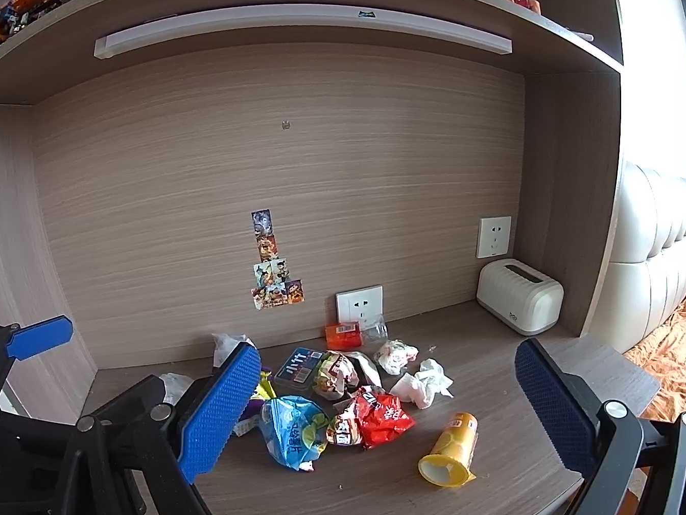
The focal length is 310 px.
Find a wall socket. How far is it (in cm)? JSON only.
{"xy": [494, 236], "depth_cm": 63.4}
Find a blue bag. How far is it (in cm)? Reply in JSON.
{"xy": [293, 432], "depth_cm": 29.8}
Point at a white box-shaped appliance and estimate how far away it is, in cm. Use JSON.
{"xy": [519, 296], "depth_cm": 54.1}
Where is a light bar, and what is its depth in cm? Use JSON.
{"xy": [301, 15], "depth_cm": 23.0}
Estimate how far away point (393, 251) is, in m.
0.553
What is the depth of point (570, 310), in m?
0.545
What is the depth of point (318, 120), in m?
0.424
